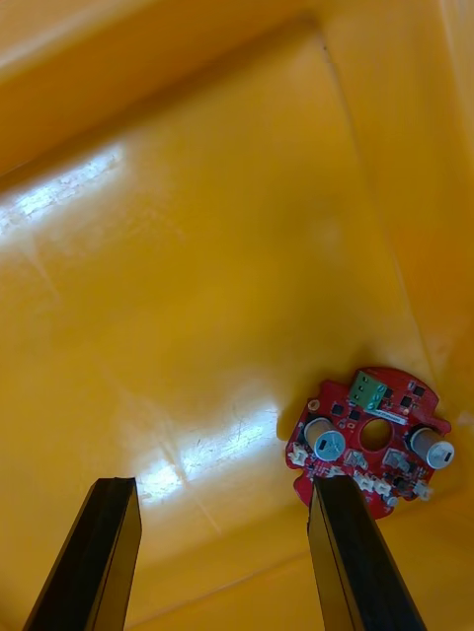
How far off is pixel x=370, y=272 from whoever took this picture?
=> Pixel x=370, y=272 sits about 18.5 centimeters away.
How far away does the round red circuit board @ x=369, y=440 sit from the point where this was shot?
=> Maybe 21.1 centimeters.
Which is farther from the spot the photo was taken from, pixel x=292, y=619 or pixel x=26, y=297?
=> Pixel x=292, y=619 is the more distant one.
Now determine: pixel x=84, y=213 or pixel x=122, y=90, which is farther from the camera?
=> Pixel x=84, y=213 sits farther back.
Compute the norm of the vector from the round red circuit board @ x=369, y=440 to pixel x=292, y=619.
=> Estimated: 11.0 centimeters.
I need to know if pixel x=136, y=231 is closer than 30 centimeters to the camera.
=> Yes.
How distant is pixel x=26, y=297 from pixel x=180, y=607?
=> That's roughly 21.8 centimeters.
